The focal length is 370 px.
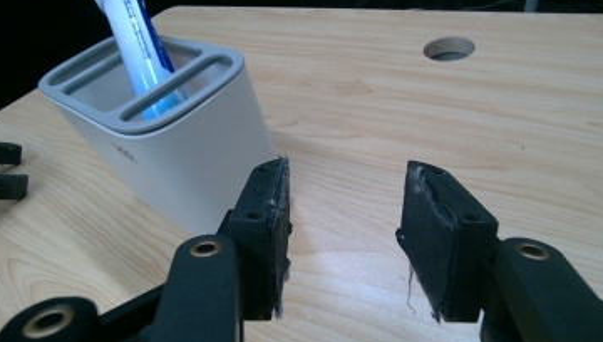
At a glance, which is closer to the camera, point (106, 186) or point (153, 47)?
point (153, 47)

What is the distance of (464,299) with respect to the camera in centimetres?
7.6

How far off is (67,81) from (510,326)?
0.858 ft

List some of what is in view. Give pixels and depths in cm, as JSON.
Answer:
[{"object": "holder", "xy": [173, 145], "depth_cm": 17.6}]

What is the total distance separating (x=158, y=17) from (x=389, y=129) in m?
0.549

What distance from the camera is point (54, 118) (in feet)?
1.528

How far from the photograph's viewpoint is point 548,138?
25.1 centimetres

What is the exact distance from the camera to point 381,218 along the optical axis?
0.239 metres

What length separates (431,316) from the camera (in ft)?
0.614

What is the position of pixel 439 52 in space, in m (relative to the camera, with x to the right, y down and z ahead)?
(0.149, -0.127, 0.386)

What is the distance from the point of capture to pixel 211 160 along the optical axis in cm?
19.4

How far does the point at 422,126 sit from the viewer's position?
0.958 feet

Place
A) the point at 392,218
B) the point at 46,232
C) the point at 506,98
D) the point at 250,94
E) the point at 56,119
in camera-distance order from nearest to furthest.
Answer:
the point at 250,94 → the point at 392,218 → the point at 506,98 → the point at 46,232 → the point at 56,119

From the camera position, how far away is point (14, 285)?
281 mm

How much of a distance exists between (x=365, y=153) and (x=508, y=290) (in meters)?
0.228

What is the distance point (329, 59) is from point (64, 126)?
323 mm

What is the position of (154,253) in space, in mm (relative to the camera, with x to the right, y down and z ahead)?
(-106, 61, 269)

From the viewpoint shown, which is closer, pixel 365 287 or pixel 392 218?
pixel 365 287
